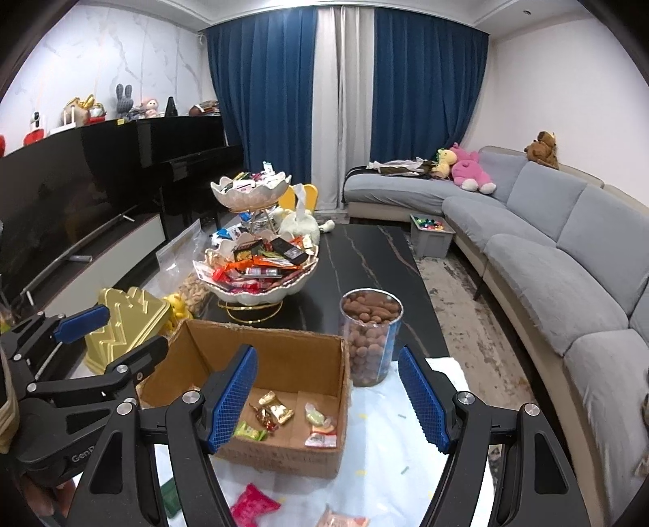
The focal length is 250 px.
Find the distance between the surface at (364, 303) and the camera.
Approximately 0.401 metres

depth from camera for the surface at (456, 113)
Approximately 1.915 metres

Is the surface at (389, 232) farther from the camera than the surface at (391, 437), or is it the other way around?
The surface at (389, 232)

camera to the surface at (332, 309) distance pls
Approximately 0.575 metres

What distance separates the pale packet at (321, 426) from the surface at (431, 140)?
Approximately 2.677 metres

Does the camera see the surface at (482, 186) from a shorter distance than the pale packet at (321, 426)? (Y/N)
N

